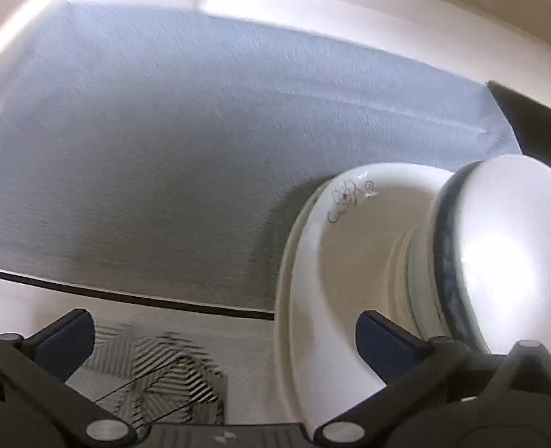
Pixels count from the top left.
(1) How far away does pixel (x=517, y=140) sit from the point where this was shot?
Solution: The camera is 15.1 inches from pixel (x=517, y=140).
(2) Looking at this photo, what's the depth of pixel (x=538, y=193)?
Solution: About 6.6 inches from the camera.
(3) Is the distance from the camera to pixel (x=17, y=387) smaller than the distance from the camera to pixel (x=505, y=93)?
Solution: Yes
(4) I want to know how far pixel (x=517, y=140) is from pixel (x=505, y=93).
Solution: My estimate is 3.5 inches.
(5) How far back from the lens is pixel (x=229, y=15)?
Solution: Approximately 16.0 inches.
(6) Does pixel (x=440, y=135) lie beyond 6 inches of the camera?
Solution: Yes
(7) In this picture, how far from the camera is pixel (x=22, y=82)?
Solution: I'd say 11.2 inches.
